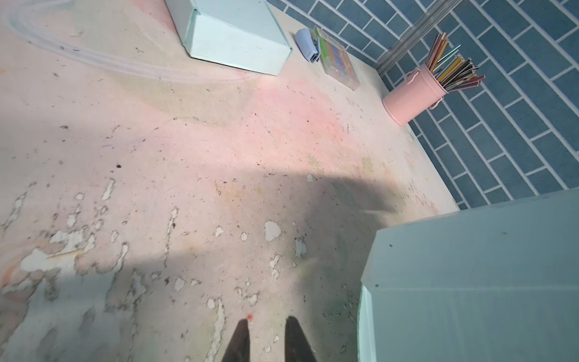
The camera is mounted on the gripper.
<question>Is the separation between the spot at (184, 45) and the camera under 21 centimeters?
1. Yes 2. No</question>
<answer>2.</answer>
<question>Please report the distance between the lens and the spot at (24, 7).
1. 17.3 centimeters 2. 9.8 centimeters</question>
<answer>1.</answer>
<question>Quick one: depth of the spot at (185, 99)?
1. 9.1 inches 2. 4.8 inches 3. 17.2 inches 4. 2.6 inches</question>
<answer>1.</answer>
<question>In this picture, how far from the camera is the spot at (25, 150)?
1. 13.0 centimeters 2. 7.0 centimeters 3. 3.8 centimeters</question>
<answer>1.</answer>
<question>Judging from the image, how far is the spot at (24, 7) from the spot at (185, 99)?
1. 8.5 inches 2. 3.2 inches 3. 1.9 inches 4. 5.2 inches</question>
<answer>4.</answer>
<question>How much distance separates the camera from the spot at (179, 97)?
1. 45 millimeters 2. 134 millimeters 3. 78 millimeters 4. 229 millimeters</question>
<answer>4.</answer>
